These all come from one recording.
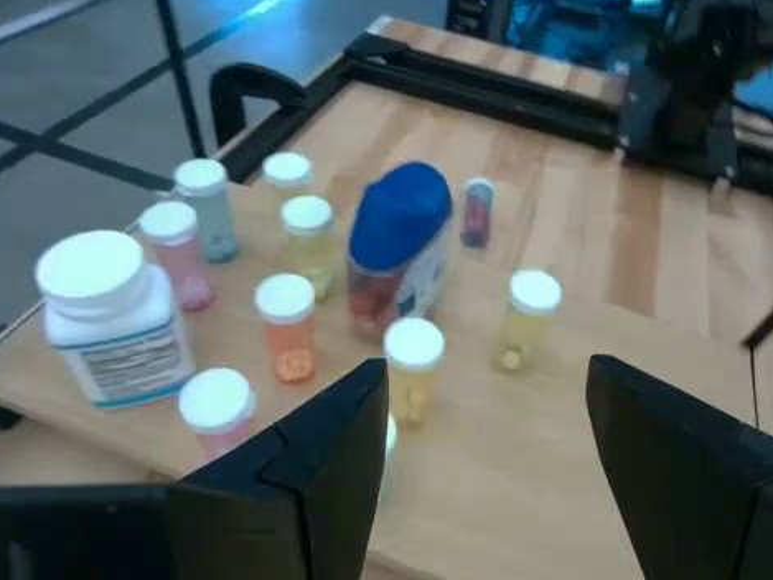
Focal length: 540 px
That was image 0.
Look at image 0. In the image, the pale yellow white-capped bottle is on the right.
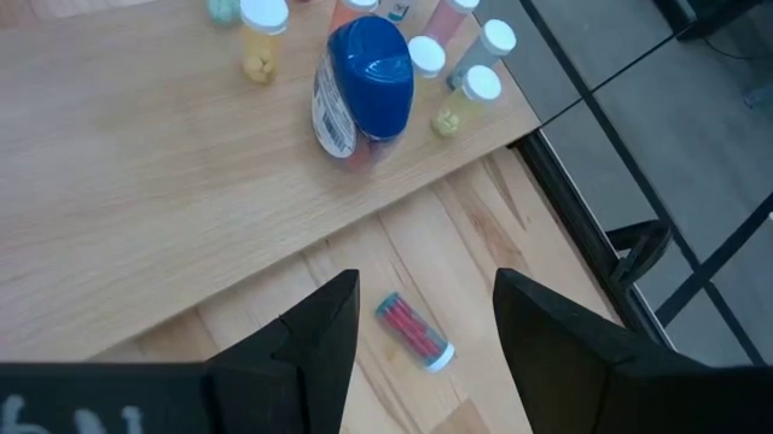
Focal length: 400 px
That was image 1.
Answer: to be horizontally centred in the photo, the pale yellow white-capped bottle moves right.
